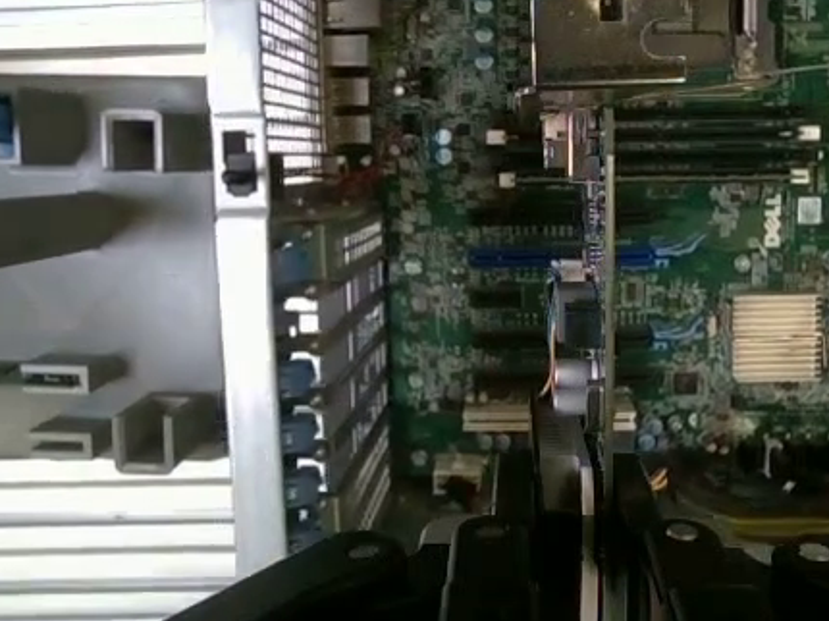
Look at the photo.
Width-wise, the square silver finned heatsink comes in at 4.6cm.
